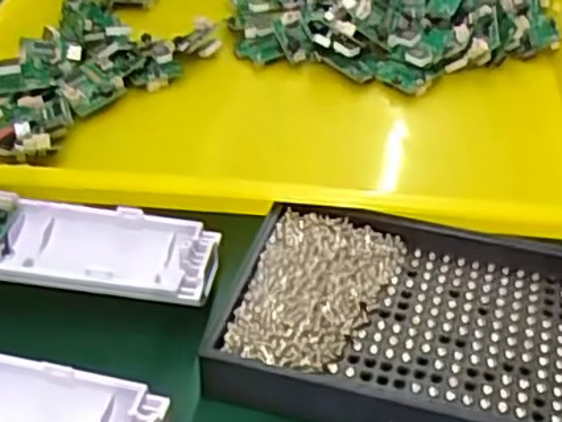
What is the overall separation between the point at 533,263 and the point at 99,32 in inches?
10.53

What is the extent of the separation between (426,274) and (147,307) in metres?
0.108

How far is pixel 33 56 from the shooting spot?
42.5 cm

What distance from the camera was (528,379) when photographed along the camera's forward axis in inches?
10.51

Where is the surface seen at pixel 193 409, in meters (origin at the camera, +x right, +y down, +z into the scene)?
(-0.031, 0.070, 0.281)

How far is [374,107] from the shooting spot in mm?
419

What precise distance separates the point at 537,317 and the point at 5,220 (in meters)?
0.205

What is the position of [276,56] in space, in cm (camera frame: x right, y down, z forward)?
(-0.2, -8.6, 43.7)

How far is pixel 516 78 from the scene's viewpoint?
43.2 centimetres

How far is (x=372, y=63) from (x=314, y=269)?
170 millimetres

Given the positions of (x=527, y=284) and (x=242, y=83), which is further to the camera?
(x=242, y=83)

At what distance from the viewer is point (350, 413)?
0.259 meters

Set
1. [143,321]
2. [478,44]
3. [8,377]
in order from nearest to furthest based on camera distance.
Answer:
[8,377] → [143,321] → [478,44]

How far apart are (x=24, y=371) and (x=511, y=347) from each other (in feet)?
0.546

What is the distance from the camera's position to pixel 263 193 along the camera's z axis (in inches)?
12.64

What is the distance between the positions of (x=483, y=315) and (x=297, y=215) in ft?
0.277

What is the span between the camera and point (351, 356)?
27.6cm

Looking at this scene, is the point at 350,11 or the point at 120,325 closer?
the point at 120,325

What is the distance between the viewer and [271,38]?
437mm

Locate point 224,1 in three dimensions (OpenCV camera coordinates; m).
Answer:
(-0.034, -0.128, 0.483)

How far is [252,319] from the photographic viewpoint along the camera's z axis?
28.3 cm

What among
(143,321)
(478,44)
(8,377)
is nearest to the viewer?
(8,377)
